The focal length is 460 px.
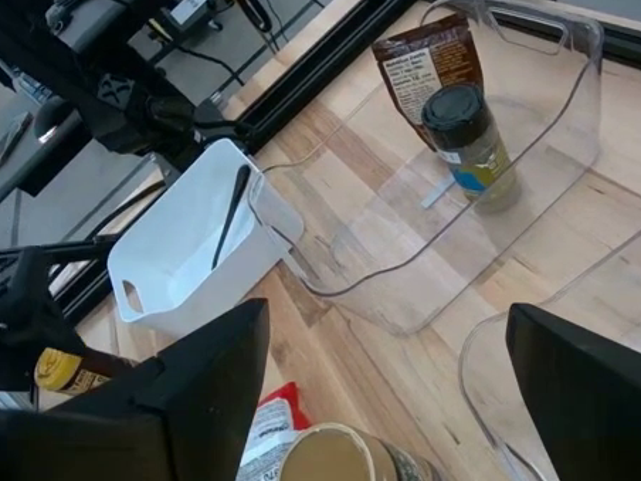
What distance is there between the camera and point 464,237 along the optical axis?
1.252 ft

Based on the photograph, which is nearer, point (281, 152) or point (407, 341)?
point (407, 341)

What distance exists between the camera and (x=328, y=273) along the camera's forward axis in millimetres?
448

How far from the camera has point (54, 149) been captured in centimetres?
108.6

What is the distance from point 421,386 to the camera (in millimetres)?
338

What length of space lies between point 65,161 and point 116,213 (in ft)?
1.560

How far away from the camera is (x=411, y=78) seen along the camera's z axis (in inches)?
14.81

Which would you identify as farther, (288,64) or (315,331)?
(288,64)

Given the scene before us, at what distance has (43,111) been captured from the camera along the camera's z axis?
3.687 feet

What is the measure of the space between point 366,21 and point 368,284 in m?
0.395

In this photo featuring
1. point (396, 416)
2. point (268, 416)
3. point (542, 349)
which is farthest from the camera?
point (268, 416)

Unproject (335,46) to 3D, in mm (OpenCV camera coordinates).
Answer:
(21, -272, 643)

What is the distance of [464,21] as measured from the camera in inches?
13.23

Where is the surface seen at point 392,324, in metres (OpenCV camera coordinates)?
(0.060, 0.069, 0.379)

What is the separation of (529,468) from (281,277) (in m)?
0.286

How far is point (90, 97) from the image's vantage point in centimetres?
50.8

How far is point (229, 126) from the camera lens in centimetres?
63.3

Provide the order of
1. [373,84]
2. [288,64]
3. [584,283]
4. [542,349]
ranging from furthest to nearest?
[288,64] → [373,84] → [584,283] → [542,349]

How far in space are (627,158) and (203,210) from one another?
44.0 cm

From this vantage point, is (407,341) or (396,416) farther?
(407,341)

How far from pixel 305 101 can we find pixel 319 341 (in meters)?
0.350

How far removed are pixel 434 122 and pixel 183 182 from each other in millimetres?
332

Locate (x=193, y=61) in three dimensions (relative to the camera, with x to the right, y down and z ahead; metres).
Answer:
(-0.746, -1.055, 2.761)
